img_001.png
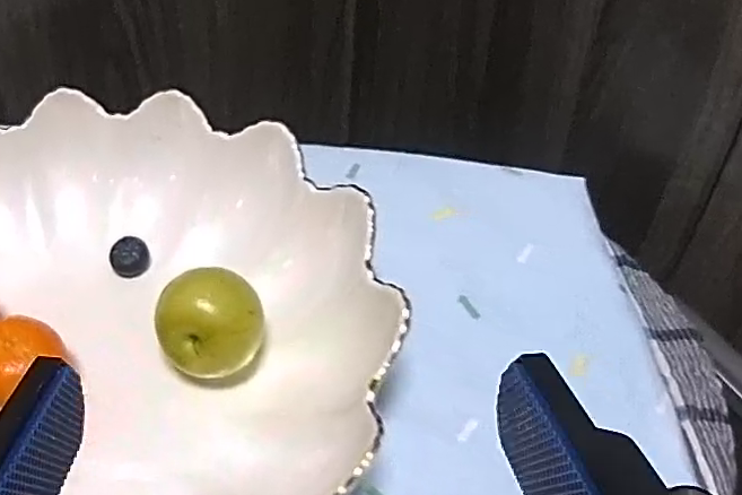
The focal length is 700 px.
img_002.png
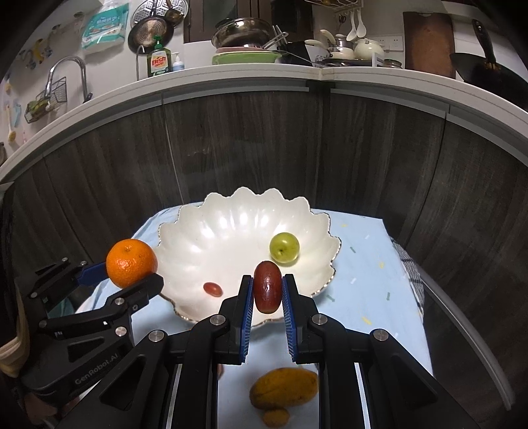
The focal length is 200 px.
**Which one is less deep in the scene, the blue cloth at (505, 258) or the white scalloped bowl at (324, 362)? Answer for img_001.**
the white scalloped bowl

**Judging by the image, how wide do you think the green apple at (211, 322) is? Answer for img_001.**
1.9 in

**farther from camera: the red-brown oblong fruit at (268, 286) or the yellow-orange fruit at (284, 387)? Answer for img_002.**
the yellow-orange fruit

